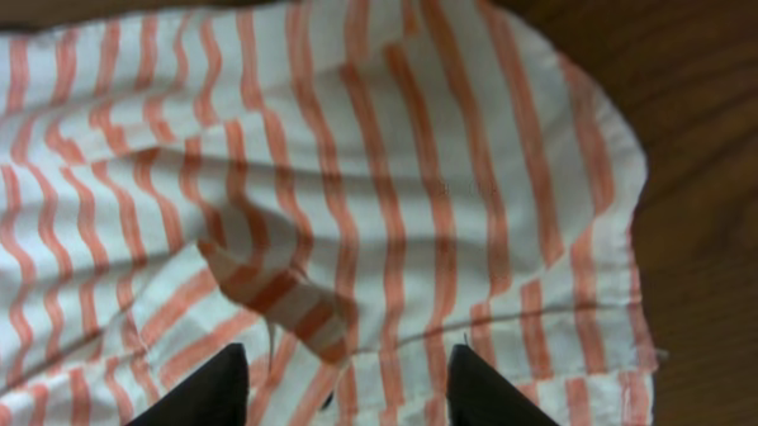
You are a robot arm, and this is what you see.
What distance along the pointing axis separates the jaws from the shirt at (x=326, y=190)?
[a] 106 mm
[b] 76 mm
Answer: a
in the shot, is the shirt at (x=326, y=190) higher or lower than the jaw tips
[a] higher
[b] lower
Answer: a
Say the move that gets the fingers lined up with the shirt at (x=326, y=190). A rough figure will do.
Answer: Left 11 mm and up 8 mm.
